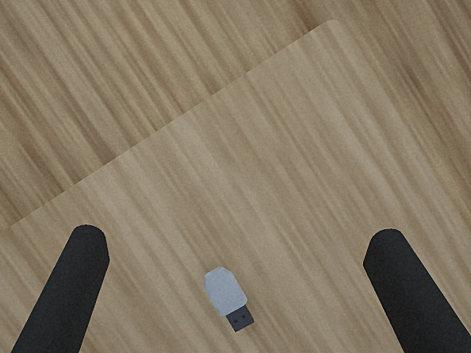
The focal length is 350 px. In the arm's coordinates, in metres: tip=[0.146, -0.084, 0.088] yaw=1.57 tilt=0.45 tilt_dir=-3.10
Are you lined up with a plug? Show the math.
Plug: at (227, 297)
Where the gripper would land: (230, 205)
Offset right in the picture ≈ -0.001 m
Offset up in the picture ≈ -0.049 m
Picture right, in the arm's axes = (cos(yaw), sin(yaw)) = (cos(1.57), sin(1.57)) = (0.001, 1.000)
Picture up, in the arm's axes = (-sin(yaw), cos(yaw)) = (-1.000, 0.001)
Move = offset right × picture right + offset up × picture up = -0.001 × (0.001, 1.000) + (-0.049) × (-1.000, 0.001) = (0.049, -0.001) m
New position = tip + move = (0.146, -0.084) + (0.049, -0.001) = (0.195, -0.085) m
Length of the move = √(0.049² + (-0.001)²) = 0.049 m
Lined up (within 0.02 m)? 0.049 ≥ 0.02, so no
